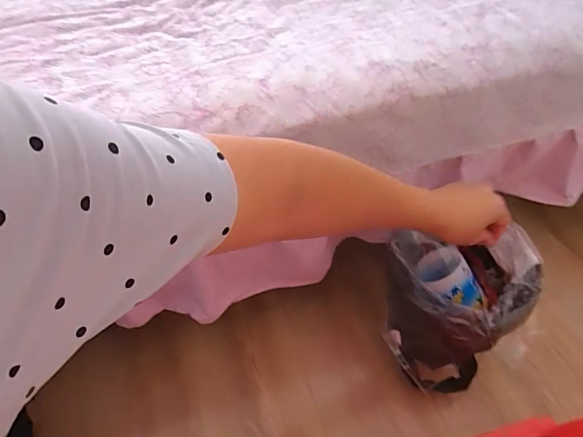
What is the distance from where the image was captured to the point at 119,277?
21.5cm

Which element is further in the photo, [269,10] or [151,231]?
[269,10]

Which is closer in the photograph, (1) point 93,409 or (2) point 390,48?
(2) point 390,48

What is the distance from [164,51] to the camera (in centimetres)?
53.3

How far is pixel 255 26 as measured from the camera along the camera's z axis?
0.556 meters

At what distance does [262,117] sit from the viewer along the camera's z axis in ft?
1.468

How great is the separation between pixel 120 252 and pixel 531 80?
487 millimetres

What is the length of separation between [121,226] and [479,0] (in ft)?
1.815

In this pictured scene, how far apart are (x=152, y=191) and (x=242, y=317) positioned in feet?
1.787

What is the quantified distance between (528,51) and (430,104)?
0.130m

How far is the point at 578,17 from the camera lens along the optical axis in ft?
1.667

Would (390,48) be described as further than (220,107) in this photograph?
Yes

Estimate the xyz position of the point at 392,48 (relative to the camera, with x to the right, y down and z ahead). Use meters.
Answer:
(0.116, -0.195, 0.493)

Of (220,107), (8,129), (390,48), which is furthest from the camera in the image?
(390,48)

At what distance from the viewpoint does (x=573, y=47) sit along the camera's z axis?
0.487 meters

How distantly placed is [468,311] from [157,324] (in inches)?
20.18

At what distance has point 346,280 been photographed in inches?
28.59

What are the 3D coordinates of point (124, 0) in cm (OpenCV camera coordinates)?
(-24.2, -31.4, 62.2)

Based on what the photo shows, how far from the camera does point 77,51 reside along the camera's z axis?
54.2 cm

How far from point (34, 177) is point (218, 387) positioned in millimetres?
594

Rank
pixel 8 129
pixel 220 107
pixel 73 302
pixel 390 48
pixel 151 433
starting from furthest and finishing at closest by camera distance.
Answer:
pixel 151 433, pixel 390 48, pixel 220 107, pixel 73 302, pixel 8 129

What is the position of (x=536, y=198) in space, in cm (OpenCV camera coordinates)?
(41.0, -3.4, 72.0)

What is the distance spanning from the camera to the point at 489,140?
0.553m
